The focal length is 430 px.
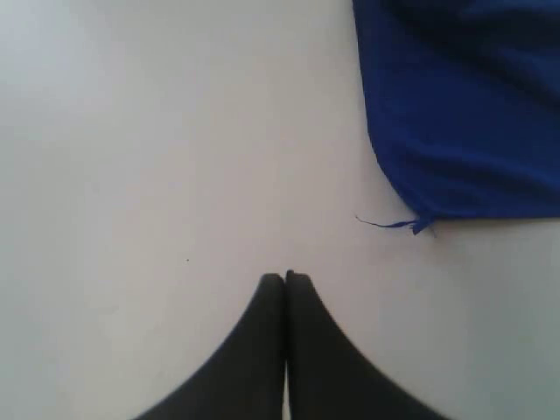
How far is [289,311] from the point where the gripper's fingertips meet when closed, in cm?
2.7

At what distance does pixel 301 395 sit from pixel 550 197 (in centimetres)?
30.1

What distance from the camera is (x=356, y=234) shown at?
0.980 ft

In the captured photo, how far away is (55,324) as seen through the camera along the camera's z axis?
0.279m

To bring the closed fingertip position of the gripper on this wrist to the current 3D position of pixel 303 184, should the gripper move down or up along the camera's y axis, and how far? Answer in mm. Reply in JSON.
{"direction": "up", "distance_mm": 36}

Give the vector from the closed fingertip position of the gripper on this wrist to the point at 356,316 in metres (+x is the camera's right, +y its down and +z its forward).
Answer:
(0.049, 0.050, 0.164)

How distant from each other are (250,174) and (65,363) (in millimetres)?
169

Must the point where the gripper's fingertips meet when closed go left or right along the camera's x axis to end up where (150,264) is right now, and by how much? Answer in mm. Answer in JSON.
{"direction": "left", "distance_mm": 88}

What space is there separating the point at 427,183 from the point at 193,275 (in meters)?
0.176

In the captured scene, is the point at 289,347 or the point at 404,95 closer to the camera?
the point at 289,347

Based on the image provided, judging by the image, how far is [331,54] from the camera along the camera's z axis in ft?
1.099

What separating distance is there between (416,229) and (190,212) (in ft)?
0.518

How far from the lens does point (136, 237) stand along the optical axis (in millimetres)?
296

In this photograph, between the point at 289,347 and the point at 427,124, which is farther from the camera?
the point at 427,124

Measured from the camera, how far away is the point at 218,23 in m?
0.342

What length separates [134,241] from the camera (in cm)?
29.5

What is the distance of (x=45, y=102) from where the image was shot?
322 mm

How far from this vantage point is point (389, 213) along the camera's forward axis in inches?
11.93

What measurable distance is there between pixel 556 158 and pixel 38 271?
0.369 m

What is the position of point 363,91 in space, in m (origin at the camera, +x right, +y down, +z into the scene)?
(0.065, -0.075, 0.328)

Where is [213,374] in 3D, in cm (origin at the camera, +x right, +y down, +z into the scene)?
(-1.1, 3.0, 7.0)

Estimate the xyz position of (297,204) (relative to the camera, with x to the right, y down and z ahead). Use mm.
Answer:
(14, 10, 303)

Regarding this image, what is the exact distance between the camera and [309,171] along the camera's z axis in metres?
0.310

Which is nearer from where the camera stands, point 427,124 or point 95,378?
point 95,378

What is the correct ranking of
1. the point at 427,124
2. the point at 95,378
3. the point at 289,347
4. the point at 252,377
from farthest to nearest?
the point at 427,124, the point at 95,378, the point at 289,347, the point at 252,377

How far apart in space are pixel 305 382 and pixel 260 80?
0.285 metres

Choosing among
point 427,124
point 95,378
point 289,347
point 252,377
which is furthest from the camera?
point 427,124
